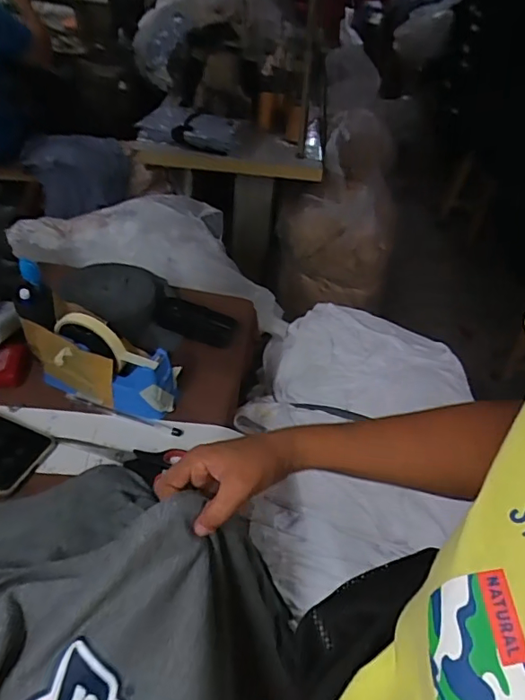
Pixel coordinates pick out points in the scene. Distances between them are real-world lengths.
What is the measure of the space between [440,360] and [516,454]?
0.731m

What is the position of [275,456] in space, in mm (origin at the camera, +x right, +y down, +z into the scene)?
(11, 89, 421)

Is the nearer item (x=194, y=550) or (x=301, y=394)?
(x=194, y=550)

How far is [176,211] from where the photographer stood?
1006 mm

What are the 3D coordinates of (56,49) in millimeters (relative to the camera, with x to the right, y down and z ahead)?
(-692, -1009, 1698)

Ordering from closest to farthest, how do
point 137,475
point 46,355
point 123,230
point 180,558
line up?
point 180,558 → point 137,475 → point 46,355 → point 123,230

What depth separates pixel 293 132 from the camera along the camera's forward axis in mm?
1348

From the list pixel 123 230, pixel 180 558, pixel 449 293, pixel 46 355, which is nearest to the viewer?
pixel 180 558

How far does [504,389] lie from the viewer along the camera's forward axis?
1734 mm

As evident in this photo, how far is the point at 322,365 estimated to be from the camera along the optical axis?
836 mm

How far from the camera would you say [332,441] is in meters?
0.431

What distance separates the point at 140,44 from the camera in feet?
5.116

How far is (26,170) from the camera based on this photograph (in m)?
1.662

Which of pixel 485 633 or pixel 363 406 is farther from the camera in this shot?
pixel 363 406

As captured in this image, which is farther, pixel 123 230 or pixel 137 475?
pixel 123 230

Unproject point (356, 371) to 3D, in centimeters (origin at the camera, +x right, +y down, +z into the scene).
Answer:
(15.8, 3.7, 83.7)

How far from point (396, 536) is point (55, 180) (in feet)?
5.224

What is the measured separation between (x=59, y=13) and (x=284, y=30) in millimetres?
928

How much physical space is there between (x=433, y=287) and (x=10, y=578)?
1823mm

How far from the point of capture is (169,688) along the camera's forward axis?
1.216 ft

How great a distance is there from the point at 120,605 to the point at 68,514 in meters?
0.128

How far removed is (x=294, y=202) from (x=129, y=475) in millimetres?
1042

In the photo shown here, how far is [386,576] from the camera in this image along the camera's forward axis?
41.0cm
